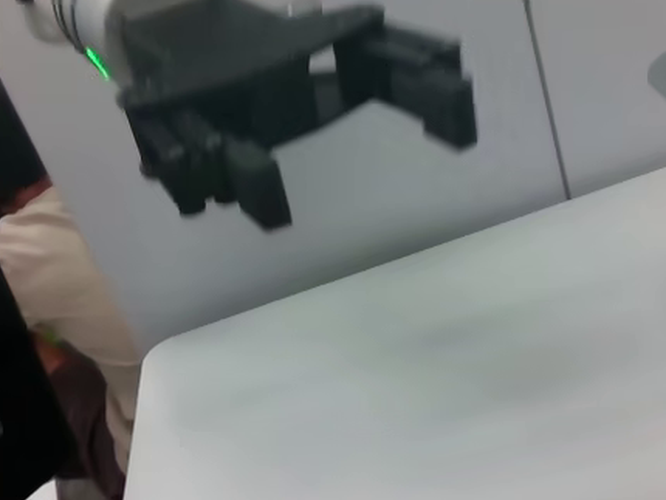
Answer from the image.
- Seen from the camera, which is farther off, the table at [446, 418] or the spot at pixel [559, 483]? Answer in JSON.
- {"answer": "table at [446, 418]"}
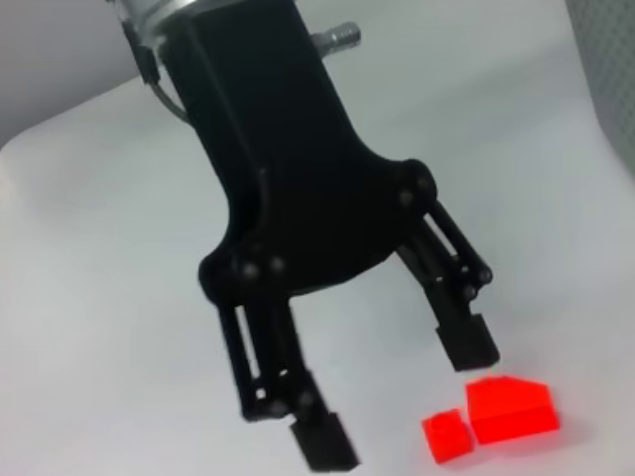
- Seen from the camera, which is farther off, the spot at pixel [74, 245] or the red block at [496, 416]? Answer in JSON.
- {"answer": "spot at pixel [74, 245]"}
